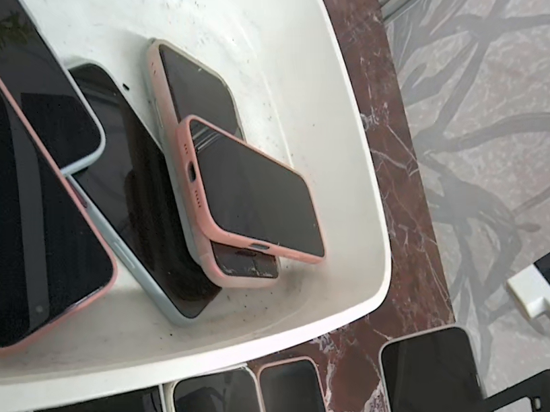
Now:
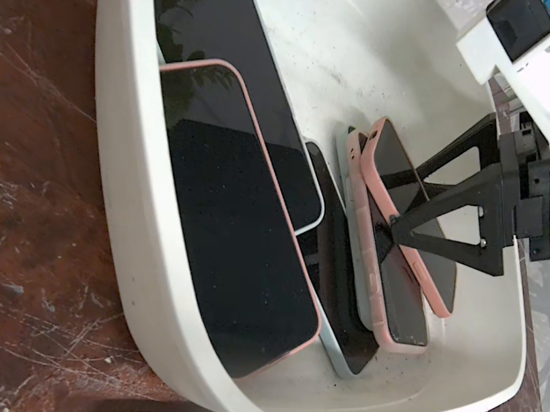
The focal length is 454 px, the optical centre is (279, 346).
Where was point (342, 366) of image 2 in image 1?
[172, 312]
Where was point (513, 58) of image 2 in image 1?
moved
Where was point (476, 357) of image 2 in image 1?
[342, 278]
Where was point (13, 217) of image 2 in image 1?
out of view
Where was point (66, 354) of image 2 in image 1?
out of view
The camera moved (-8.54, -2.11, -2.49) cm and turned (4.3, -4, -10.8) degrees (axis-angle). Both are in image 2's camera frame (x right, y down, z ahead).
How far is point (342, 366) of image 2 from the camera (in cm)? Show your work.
In image 1: (172, 312)
Lens distortion: small
Corrected for the turn = (172, 312) rotated by (-4.3, 4, 10.8) degrees = (210, 330)
Parallax in x = 210 − 342 = -132 px
Pixels from centre = 210 − 279 = -69 px
Depth = (focal length × move right − pixels from centre × move ahead) / parallax = (454 × (-8.54) − (-69) × (-2.49)) / (-132) = (-3877.16 − 171.81) / (-132) = -4048.97 / (-132) = 30.7 cm
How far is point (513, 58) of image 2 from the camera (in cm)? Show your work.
In image 1: it moved, so can't triangulate
Depth ≈ 26.7 cm
